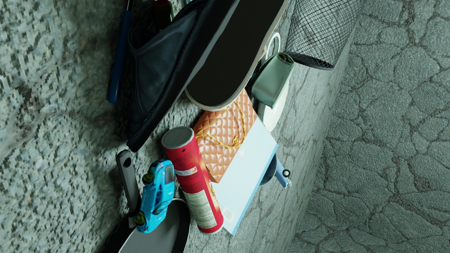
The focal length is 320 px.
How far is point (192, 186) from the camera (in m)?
0.52
